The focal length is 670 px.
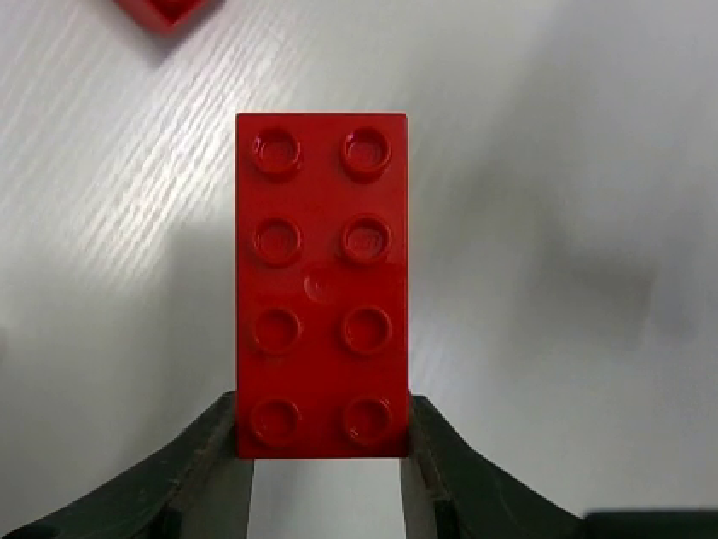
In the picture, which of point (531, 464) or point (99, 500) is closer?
point (99, 500)

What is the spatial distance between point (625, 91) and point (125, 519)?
246 mm

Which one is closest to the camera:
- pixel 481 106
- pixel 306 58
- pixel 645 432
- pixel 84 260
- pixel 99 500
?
pixel 99 500

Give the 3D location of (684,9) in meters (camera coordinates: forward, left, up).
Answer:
(0.274, -0.130, 0.104)

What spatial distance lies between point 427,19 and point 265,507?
16.8 centimetres

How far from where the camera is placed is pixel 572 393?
0.808 ft

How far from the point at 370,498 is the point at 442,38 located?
0.16 metres

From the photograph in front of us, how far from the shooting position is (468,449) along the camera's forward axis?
10.6 centimetres

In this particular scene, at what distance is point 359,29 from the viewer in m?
0.22

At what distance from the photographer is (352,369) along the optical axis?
0.13 metres

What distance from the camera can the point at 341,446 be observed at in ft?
0.41

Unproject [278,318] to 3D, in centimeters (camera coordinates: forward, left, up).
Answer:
(12.7, 1.5, -0.9)

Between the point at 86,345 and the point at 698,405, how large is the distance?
23.4 centimetres

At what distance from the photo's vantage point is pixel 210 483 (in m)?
0.10

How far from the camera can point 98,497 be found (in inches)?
3.40

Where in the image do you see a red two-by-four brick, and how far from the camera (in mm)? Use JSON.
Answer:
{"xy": [321, 280], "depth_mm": 128}

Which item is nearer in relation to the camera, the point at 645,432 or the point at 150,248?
the point at 150,248

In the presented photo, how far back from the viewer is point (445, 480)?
0.09m
